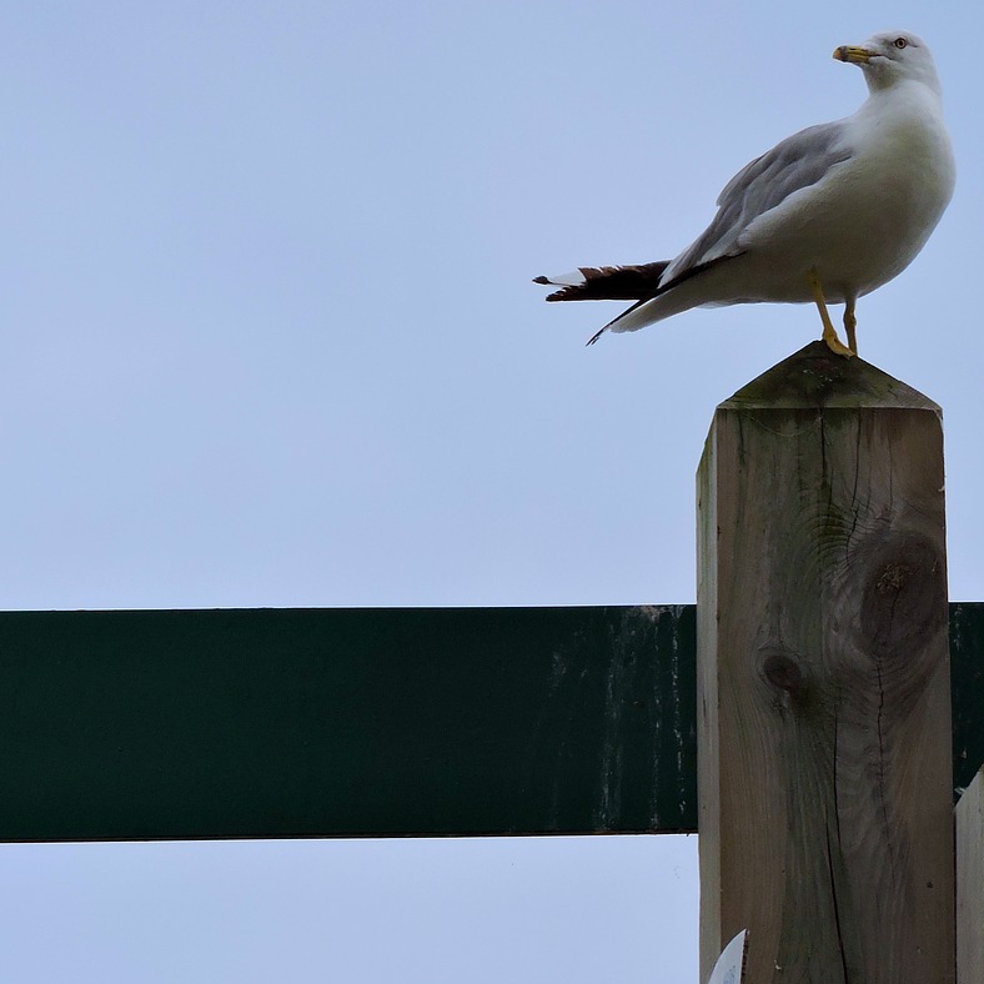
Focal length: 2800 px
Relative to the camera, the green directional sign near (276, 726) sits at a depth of 250.0 cm.
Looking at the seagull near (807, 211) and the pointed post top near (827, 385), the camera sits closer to the pointed post top.
